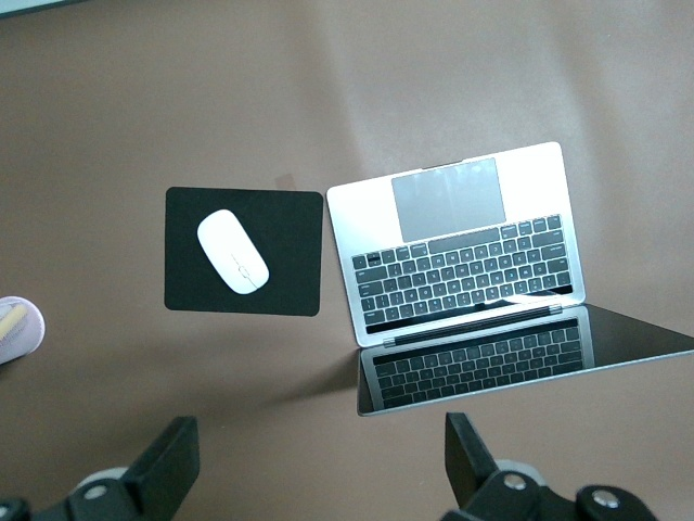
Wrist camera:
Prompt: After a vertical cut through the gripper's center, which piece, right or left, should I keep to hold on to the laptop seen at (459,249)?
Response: Right.

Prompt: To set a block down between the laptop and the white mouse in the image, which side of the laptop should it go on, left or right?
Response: Left.

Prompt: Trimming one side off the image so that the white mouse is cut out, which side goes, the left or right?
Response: Left.

